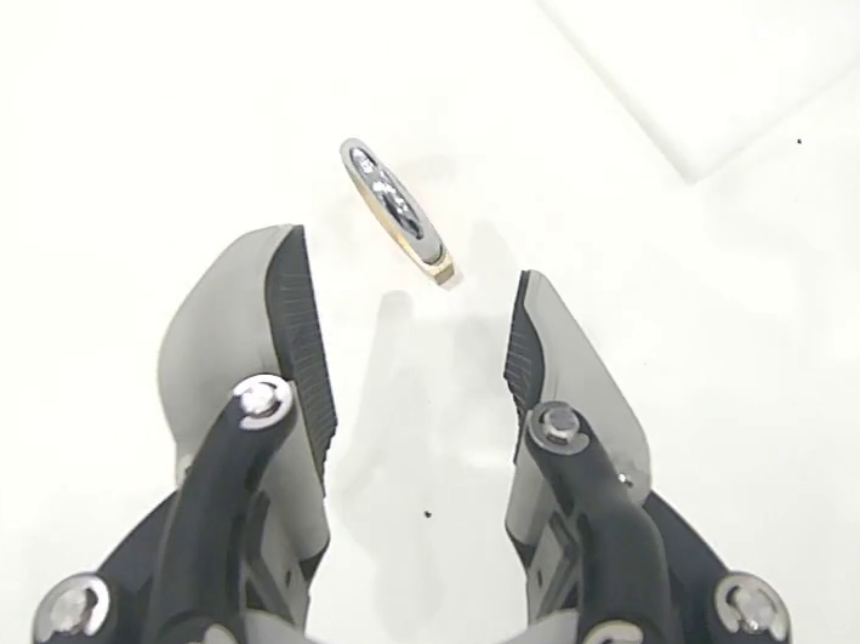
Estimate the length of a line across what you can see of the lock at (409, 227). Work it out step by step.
True size: about 5.4 cm
Edge pixels: (343, 142), (449, 278)
Size in pixels = sqrt((449 - 343)^2 + (278 - 142)^2) = 172 px
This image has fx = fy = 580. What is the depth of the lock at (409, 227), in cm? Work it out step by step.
Distance from the camera = focal length * true size / size in pixels = 580 * 5.4 / 172 = 18.2 cm
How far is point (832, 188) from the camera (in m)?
0.186
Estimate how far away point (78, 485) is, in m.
0.203
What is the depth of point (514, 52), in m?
0.196
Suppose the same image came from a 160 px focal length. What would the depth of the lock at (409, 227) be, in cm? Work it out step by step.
Distance from the camera = focal length * true size / size in pixels = 160 * 5.4 / 172 = 5.0 cm
